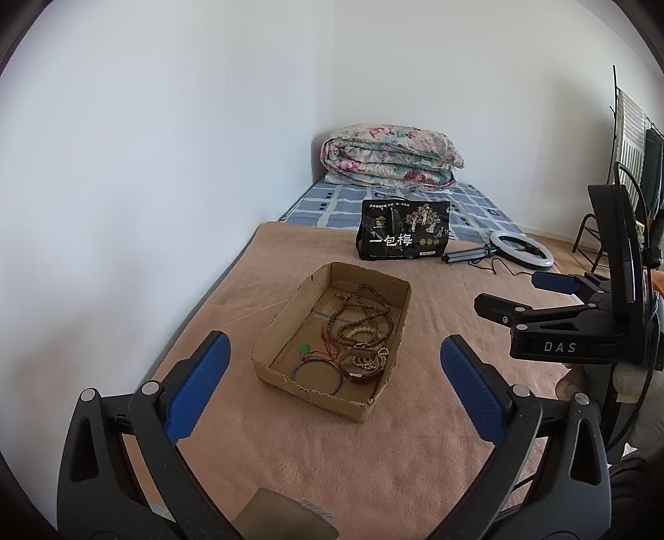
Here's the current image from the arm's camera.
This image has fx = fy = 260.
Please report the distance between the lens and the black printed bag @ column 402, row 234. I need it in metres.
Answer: Around 0.607 metres
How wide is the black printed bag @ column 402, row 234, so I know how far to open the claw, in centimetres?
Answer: Around 15.1 centimetres
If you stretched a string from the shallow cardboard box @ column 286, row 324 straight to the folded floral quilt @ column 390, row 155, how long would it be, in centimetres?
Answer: Around 108.4 centimetres
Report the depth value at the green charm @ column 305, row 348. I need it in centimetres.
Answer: Around 37.5 centimetres
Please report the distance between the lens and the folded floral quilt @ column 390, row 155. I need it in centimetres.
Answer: Around 119.2 centimetres
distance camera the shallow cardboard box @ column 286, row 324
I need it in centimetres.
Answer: Around 38.6 centimetres
